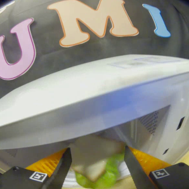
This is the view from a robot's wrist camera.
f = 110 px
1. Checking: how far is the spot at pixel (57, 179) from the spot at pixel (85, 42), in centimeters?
45 centimeters
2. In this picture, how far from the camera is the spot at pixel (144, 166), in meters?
0.07 meters
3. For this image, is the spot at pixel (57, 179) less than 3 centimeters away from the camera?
nope
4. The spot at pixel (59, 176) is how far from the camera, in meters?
0.07 meters
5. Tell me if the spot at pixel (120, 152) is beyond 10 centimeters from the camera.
yep
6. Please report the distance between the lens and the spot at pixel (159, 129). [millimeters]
100 millimeters
